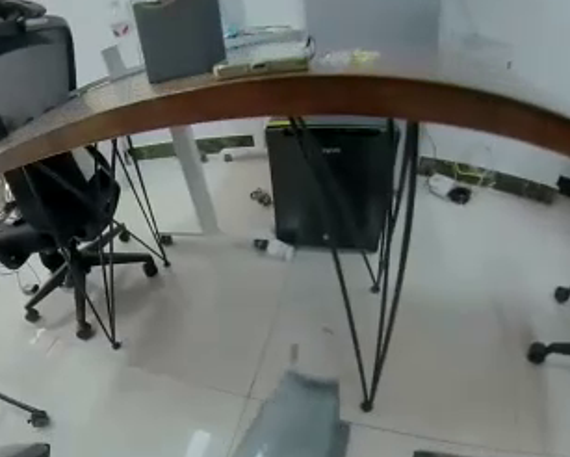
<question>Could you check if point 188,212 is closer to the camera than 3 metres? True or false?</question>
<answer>True.</answer>
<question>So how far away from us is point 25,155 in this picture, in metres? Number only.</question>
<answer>0.267</answer>
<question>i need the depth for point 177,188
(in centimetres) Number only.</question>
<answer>172.6</answer>
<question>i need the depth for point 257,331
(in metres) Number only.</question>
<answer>0.862</answer>
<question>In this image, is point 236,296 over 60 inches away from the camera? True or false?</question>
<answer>False.</answer>
